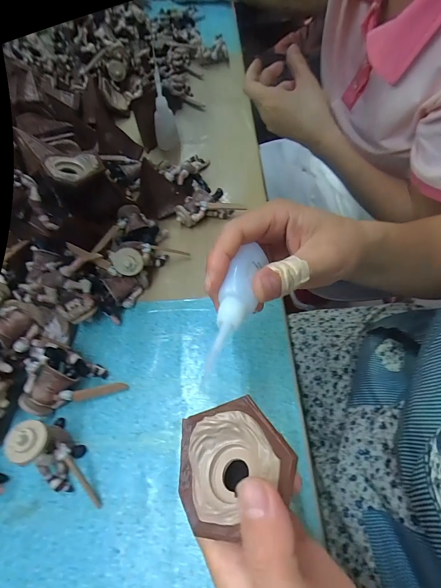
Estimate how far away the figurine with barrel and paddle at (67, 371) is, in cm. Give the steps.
Endpoints: (18, 401), (108, 372)
Physical size ≈ 8.1 cm
Size in pixels = √((108 - 18)² + (401 - 372)²) = 95 px
Focal length ≈ 310 px
Distance from the camera = focal length · physical size / size in pixels = 310 · 8.1 / 95 = 26.4 cm
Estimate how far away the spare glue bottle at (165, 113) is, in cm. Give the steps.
Endpoints: (152, 45), (175, 164)
Physical size ≈ 16.4 cm
Size in pixels = √((175 - 152)² + (164 - 45)²) = 121 px
Distance from the camera = focal length · physical size / size in pixels = 310 · 16.4 / 121 = 42.0 cm
